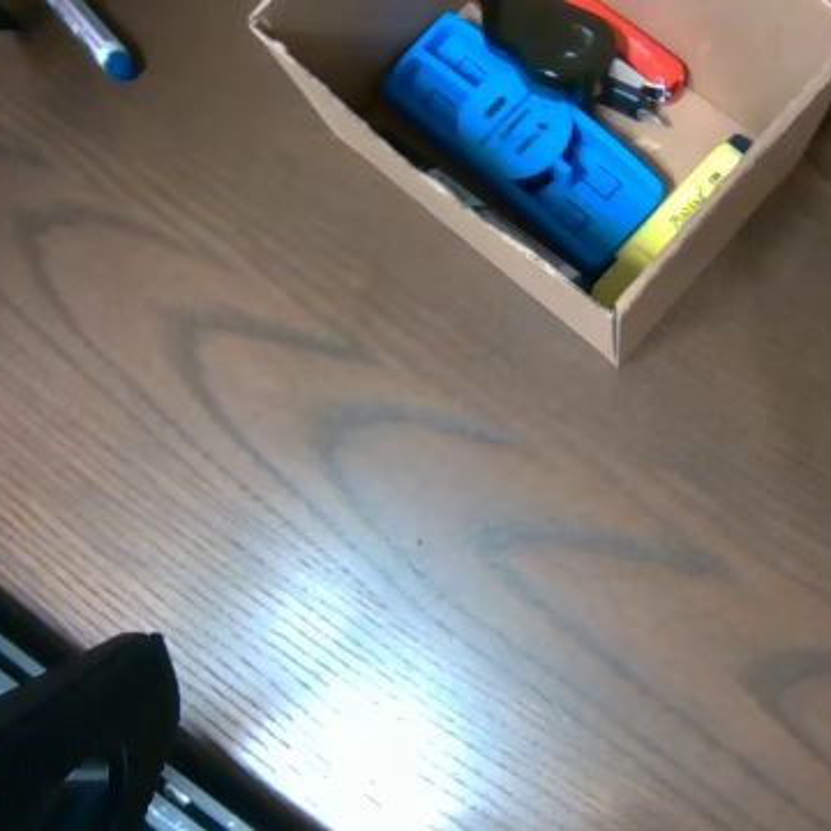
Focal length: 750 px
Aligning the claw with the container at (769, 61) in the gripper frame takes 10.4 cm to the right and 7.6 cm up.
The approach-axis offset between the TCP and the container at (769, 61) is 27.7 cm.
